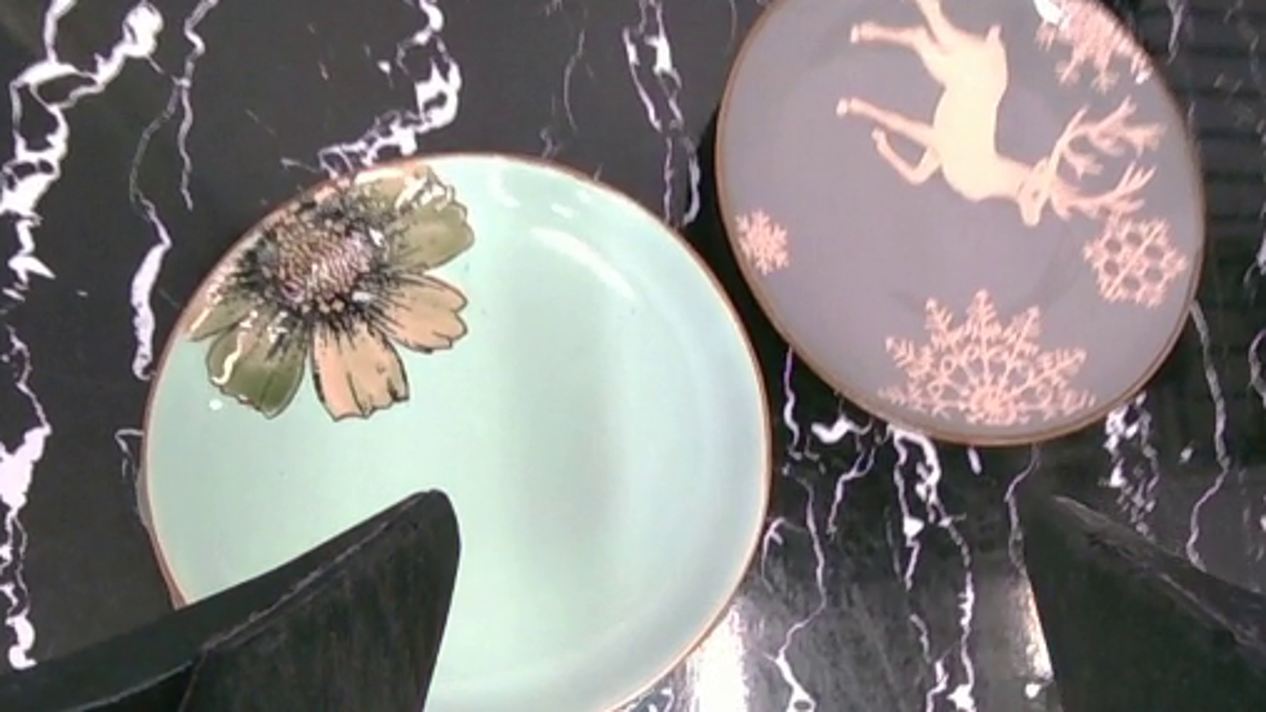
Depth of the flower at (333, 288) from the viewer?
approximately 32.7 cm

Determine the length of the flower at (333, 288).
approximately 9.7 cm

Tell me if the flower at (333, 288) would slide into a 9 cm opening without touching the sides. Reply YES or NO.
YES

